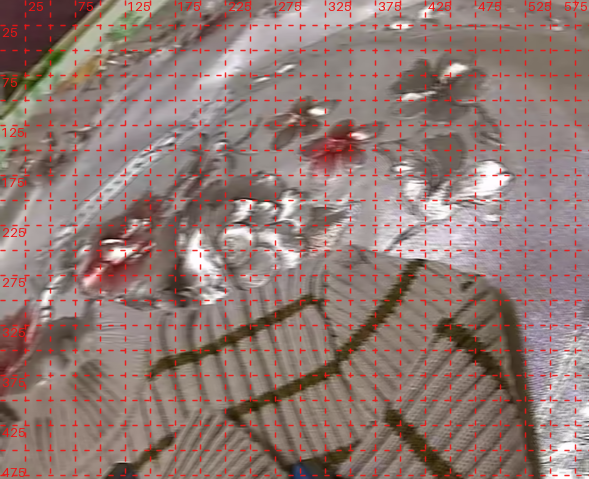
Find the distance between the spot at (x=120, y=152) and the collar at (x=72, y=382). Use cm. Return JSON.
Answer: {"answer_cm": 23.4}
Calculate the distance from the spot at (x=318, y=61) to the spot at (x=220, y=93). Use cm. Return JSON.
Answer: {"answer_cm": 8.6}
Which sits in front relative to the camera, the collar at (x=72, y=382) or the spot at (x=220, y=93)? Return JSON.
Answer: {"answer": "collar at (x=72, y=382)"}
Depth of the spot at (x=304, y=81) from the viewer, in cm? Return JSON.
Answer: {"answer_cm": 30.3}
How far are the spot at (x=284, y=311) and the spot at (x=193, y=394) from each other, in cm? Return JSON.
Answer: {"answer_cm": 4.6}
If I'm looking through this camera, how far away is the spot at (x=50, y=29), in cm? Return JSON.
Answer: {"answer_cm": 158.8}
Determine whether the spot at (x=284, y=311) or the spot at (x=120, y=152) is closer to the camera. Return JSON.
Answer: {"answer": "spot at (x=284, y=311)"}
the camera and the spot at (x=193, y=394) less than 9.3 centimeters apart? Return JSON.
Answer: {"answer": false}
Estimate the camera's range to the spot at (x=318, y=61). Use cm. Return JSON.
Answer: {"answer_cm": 30.9}
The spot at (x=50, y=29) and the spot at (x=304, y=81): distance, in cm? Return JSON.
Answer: {"answer_cm": 165.6}
